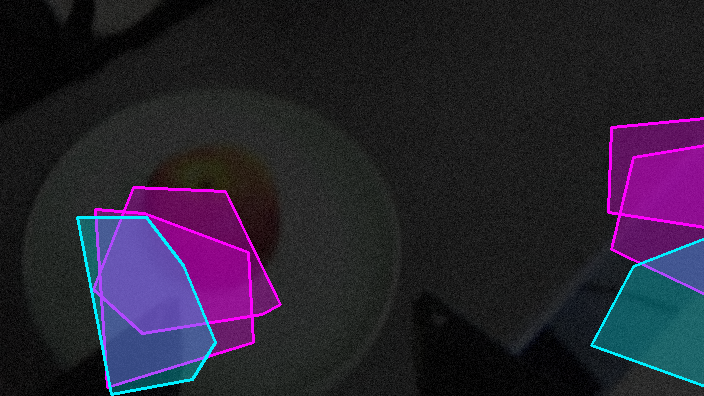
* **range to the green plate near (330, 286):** 0.434 m.
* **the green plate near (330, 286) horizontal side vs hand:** Right.
